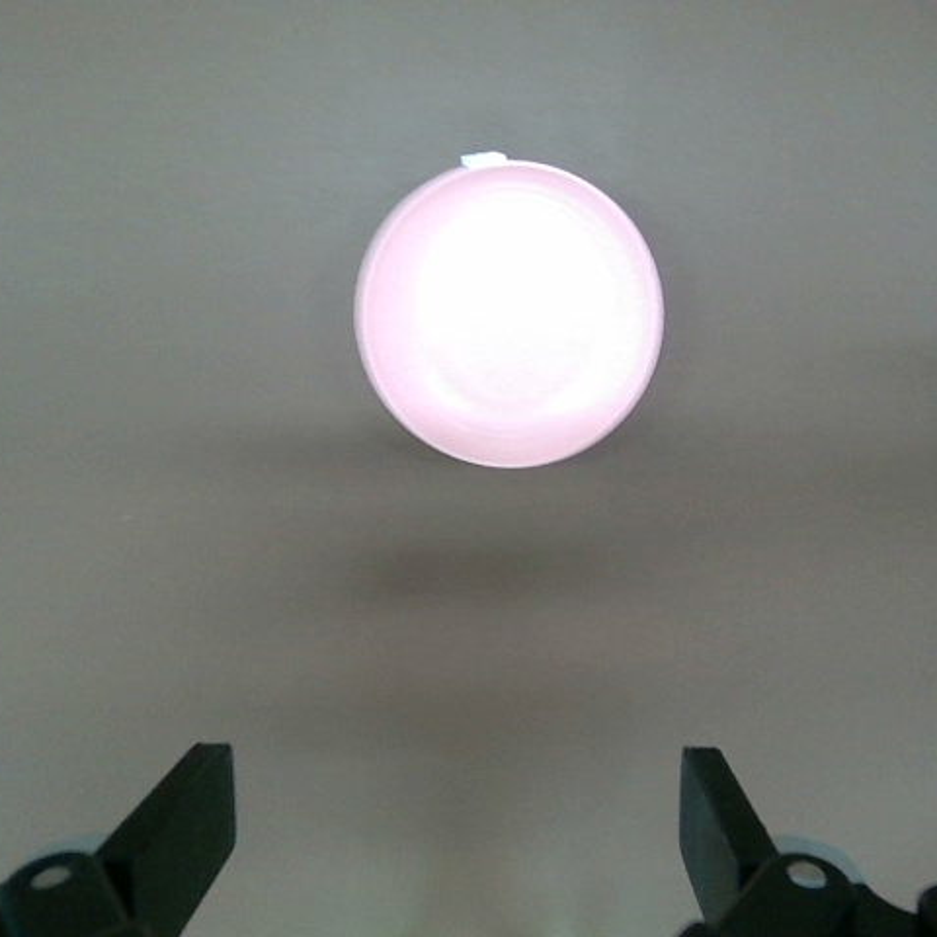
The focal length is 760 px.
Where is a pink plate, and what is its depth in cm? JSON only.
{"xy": [508, 301], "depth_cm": 51.0}
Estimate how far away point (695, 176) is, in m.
0.500
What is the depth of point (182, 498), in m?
0.540
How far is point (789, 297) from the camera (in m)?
0.522
